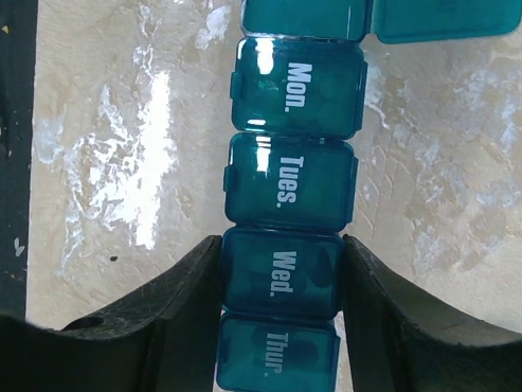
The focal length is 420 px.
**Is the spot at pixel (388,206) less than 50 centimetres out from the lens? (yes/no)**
Yes

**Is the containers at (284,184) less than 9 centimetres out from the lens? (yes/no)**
No

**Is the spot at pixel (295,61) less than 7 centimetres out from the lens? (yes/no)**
No

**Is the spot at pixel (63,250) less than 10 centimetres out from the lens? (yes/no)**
No

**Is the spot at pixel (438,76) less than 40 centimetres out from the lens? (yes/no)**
Yes

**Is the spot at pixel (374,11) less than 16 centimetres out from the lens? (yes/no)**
Yes

